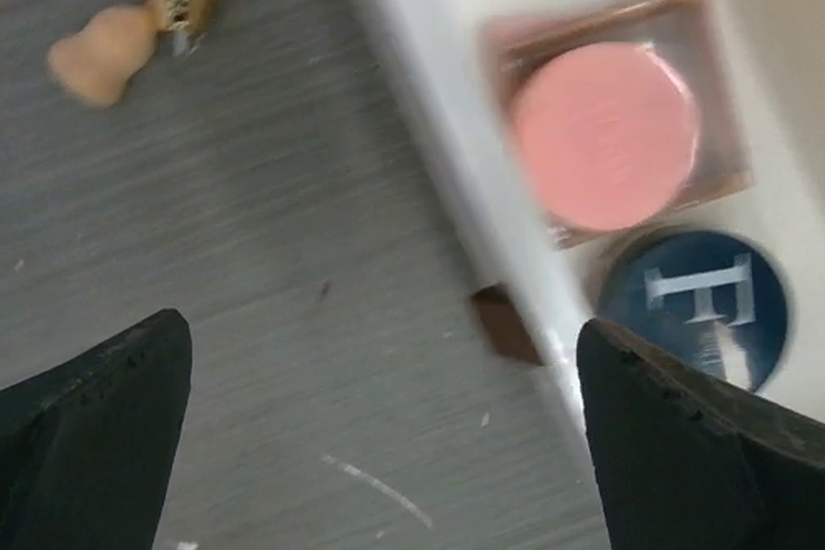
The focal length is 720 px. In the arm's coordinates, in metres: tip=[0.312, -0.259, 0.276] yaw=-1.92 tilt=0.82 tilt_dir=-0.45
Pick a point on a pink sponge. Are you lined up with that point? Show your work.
Pink sponge: at (607, 120)
Going straight down, the gripper lands at: (338, 250)
Error right in the image: about 0.071 m
Error up in the image: about 0.051 m
Image right, in the arm's axes = (cos(yaw), sin(yaw)) = (cos(-1.92), sin(-1.92)) = (-0.342, -0.940)
Image up, in the arm's axes = (-sin(yaw), cos(yaw)) = (0.940, -0.342)
Move = error right * image right + error up * image up = 0.071 * (-0.342, -0.940) + 0.051 * (0.940, -0.342) = (0.024, -0.084) m
Target = tip + move = (0.312, -0.259) + (0.024, -0.084) = (0.336, -0.343) m
Distance to move = sqrt(0.024^2 + (-0.084)^2) = 0.087 m
Lined up (within 0.02 m)? 0.087 >= 0.02, so no
